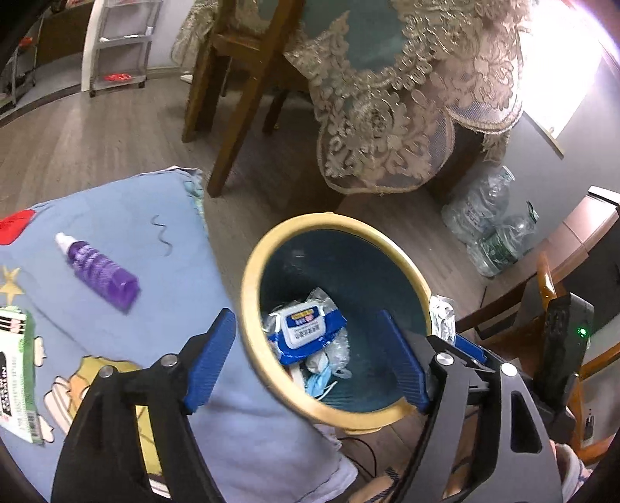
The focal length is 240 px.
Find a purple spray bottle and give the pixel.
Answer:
[98, 271]

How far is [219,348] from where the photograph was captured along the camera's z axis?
9.2 centimetres

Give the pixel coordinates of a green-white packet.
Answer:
[15, 371]

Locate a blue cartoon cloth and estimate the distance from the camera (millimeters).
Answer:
[127,216], 215 millimeters

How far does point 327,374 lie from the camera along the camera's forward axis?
1.287ft

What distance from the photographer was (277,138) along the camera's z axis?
0.929m

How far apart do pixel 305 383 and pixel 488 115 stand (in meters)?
0.486

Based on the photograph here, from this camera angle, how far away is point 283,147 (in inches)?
35.57

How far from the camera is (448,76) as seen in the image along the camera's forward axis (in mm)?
175

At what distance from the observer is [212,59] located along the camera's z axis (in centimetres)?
49.1

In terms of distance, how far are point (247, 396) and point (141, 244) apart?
0.184m

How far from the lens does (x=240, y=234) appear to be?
1.896ft

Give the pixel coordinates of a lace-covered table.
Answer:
[388,96]

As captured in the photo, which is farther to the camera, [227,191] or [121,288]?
[227,191]

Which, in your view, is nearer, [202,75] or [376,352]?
[376,352]

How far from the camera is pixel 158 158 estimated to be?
0.604 metres

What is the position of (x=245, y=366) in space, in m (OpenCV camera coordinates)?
(-0.054, 0.099, 0.188)

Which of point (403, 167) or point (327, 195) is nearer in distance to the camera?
point (403, 167)

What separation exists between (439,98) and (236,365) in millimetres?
349

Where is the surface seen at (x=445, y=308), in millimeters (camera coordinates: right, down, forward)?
(133, 53, 198)

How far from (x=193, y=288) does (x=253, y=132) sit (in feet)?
2.868
